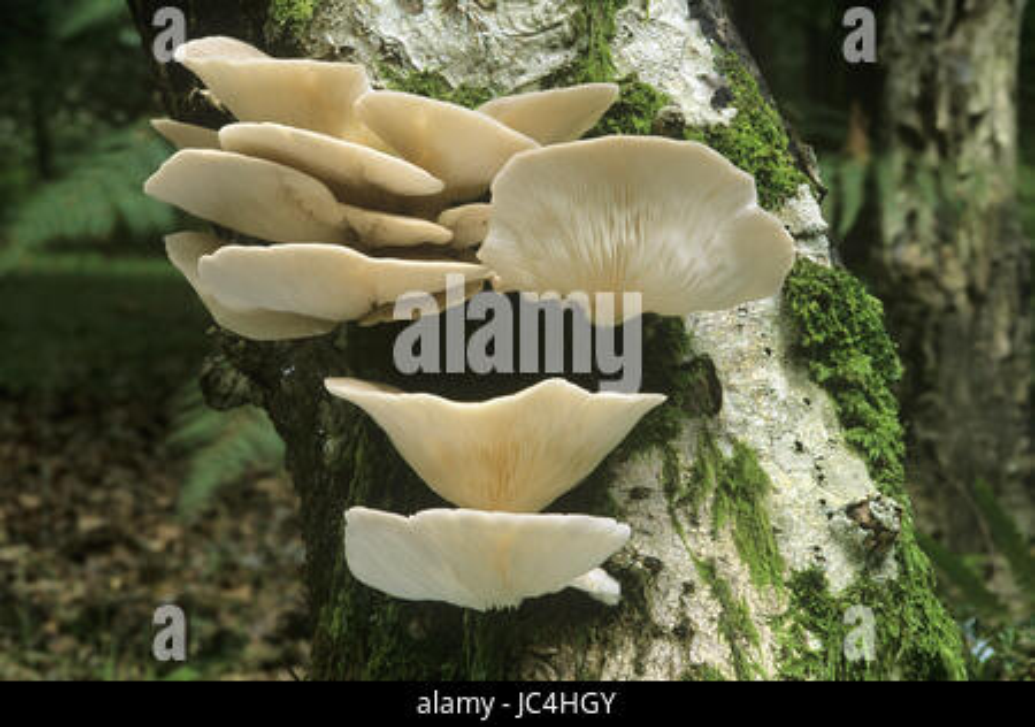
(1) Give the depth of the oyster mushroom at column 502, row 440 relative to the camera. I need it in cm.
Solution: 46.5 centimeters.
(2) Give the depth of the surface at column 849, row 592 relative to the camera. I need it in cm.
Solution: 49.9 centimeters.
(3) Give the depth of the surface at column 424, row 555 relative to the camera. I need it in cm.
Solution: 45.7 centimeters.
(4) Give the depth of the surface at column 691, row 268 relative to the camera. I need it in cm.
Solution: 47.7 centimeters.
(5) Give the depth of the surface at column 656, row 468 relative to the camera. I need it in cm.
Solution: 50.9 centimeters.
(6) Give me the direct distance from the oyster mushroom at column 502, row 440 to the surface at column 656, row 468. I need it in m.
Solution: 0.070 meters.
